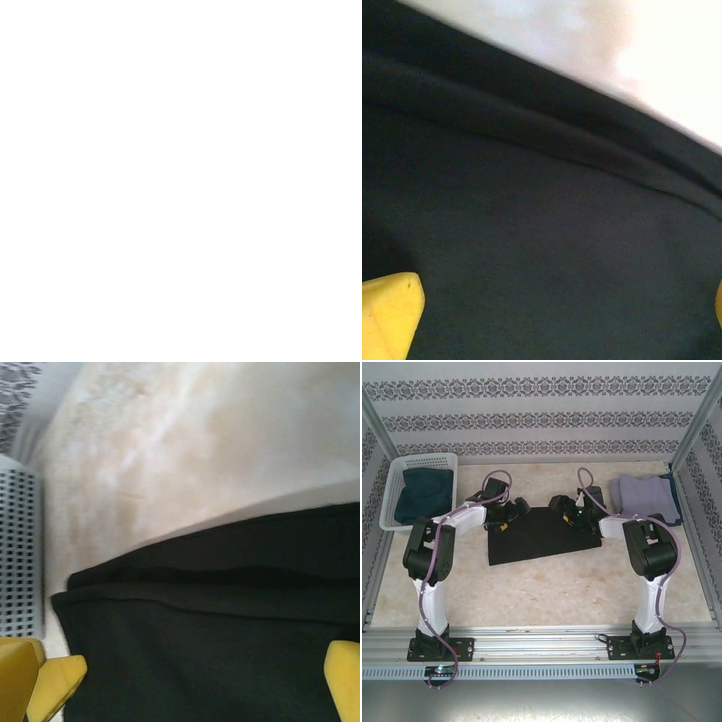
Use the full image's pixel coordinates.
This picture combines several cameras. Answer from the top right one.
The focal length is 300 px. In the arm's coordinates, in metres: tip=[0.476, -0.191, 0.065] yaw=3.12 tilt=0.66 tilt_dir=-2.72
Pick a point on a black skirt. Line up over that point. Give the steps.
Black skirt: pixel (557, 247)
Spot straight below the gripper: (516, 248)
Error right in the picture ≈ 0.020 m
Error up in the picture ≈ -0.004 m
Picture right, in the arm's axes = (cos(yaw), sin(yaw)) = (cos(3.12), sin(3.12)) = (-1.000, 0.022)
Picture up, in the arm's axes = (-sin(yaw), cos(yaw)) = (-0.022, -1.000)
Move = error right × picture right + error up × picture up = 0.020 × (-1.000, 0.022) + (-0.004) × (-0.022, -1.000) = (-0.020, 0.004) m
Goal = tip + move = (0.476, -0.191) + (-0.020, 0.004) = (0.456, -0.187) m
Length of the move = √((-0.020)² + 0.004²) = 0.02040 m
Lined up already (within 0.02 m)? 0.02040 ≥ 0.02, so no
